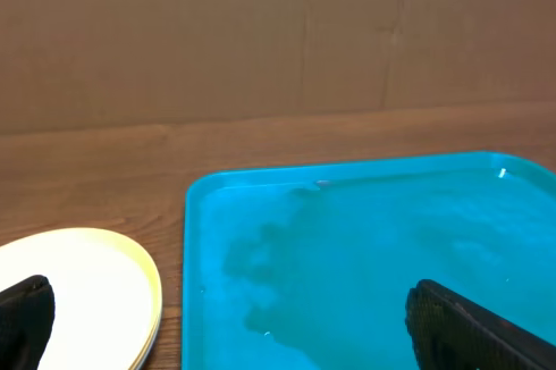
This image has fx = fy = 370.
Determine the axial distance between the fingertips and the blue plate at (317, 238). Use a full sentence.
Counting only the direction the gripper points, the blue plate is ahead of the jaw tips by 21.7 cm.
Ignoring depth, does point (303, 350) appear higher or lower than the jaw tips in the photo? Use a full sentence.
In the photo, point (303, 350) appears lower than the jaw tips.
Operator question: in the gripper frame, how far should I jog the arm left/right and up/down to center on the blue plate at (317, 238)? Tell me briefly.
The gripper should go 8.2 cm right and 14.6 cm down.
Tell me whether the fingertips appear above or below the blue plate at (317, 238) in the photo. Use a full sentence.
In the photo, the fingertips are below the blue plate at (317, 238).
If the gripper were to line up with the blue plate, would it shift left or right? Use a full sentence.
To line up with the blue plate, the gripper must shift right.
